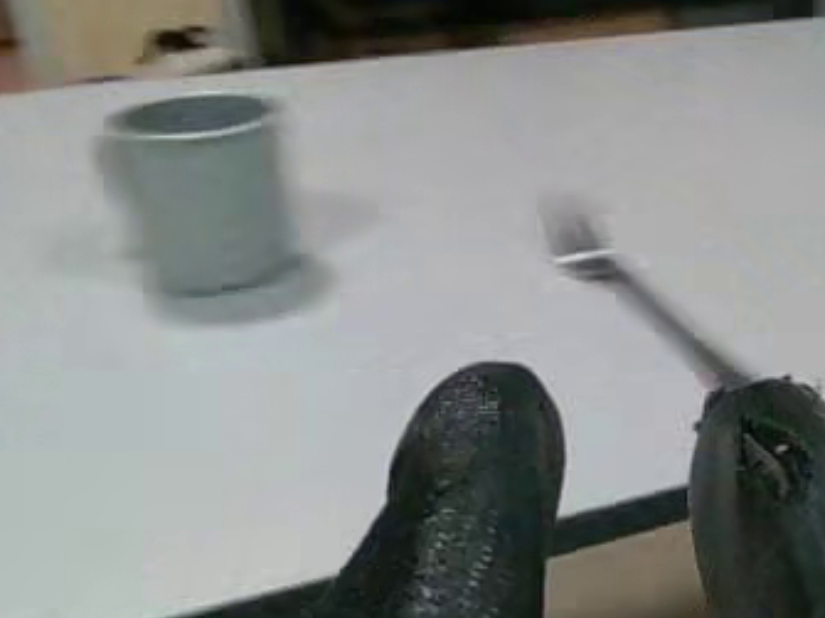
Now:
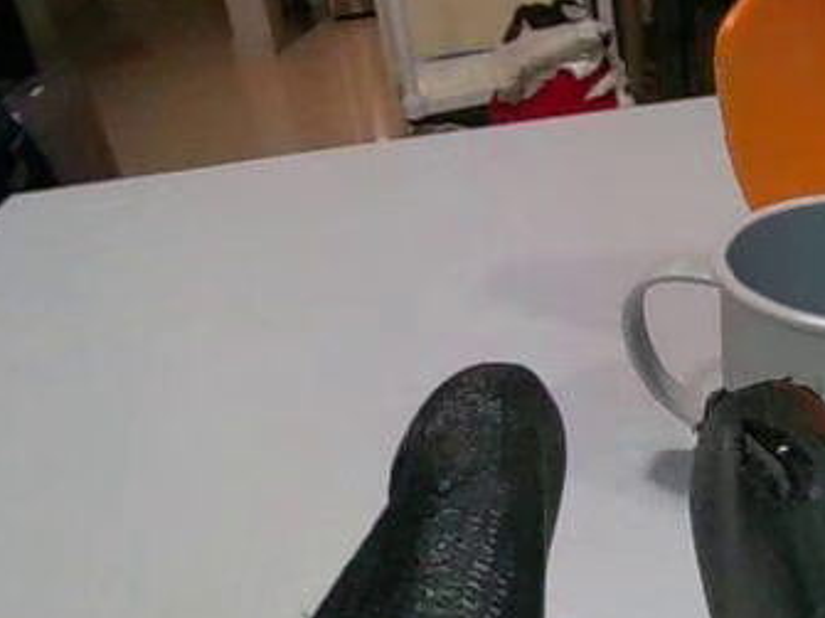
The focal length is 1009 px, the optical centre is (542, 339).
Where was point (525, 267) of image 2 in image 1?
[36, 171]
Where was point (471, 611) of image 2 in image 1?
on the gripper
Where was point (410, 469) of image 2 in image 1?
on the gripper
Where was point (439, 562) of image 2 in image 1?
on the gripper
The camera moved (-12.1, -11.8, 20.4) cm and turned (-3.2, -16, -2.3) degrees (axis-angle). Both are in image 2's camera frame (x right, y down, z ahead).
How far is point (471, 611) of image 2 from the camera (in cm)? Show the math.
In image 1: it moves with the camera, so can't triangulate
Estimated depth ≈ 6.4 cm
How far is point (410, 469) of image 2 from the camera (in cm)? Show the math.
In image 1: it moves with the camera, so can't triangulate
Estimated depth ≈ 7.7 cm
